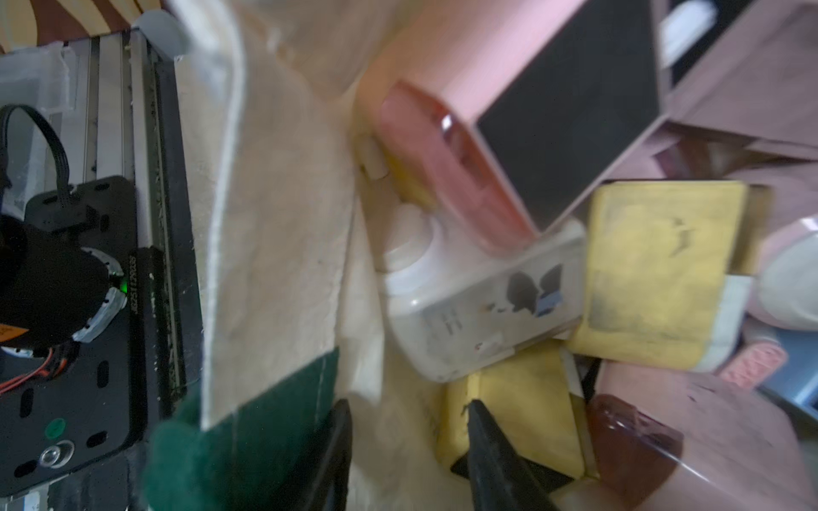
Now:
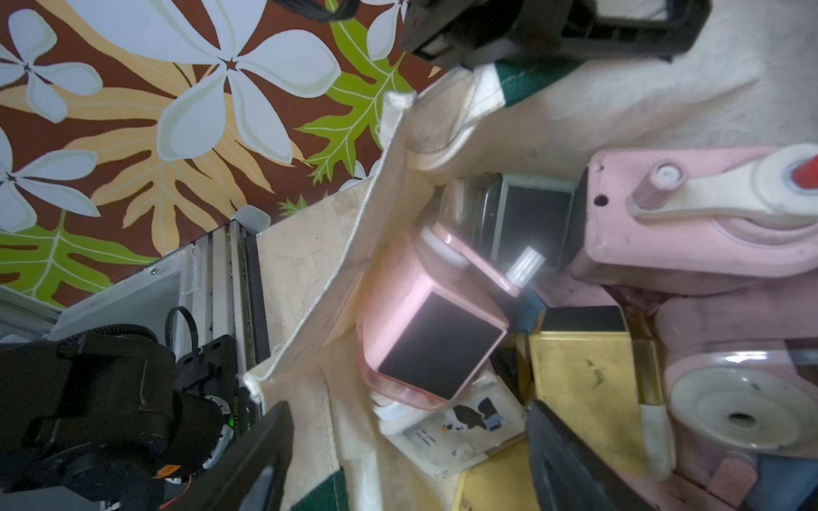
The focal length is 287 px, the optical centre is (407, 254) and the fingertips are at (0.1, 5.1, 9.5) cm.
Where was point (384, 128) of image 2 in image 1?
out of view
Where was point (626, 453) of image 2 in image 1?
[685, 337]
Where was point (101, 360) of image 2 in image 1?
out of view
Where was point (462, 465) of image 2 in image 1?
[479, 363]
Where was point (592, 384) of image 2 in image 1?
[670, 251]
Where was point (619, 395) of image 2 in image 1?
[703, 264]
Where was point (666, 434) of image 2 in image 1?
[740, 314]
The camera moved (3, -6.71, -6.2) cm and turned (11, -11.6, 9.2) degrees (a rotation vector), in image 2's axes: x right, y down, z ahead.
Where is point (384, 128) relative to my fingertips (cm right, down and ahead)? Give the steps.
Match in image 1: out of view, so can't triangulate
Depth by eye ≈ 11.1 cm
Right of the camera ≈ -0.9 cm
Down from the camera ≈ -4.6 cm
From the fingertips = (right, down, depth) − fingertips = (-0.9, -4.6, 11.1) − (0.1, 5.1, 9.5) = (-1.0, -9.7, 1.6) cm
Between the fingers? no
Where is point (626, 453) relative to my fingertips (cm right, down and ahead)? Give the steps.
Match in image 1: (685, 337)
Lens distortion: small
With the camera's turn undone = (685, 337) rotated by (-11, 11.6, -9.2) degrees = (879, 365)
Parallax in x = 879 − 626 = 253 px
Pixels from centre = 879 − 407 = 472 px
Depth = (focal length × move right − pixels from centre × move ahead) ÷ parallax = (287 × 3 − 472 × (-6.2)) ÷ 253 = (861 − (-2926.4)) ÷ 253 = 3787.4 ÷ 253 = 15.0 cm
Right of the camera ≈ 11.5 cm
Down from the camera ≈ 9.7 cm
From the fingertips = (right, down, depth) − fingertips = (11.5, 9.7, 15.0) − (0.1, 5.1, 9.5) = (11.4, 4.6, 5.5) cm
Between the fingers? no
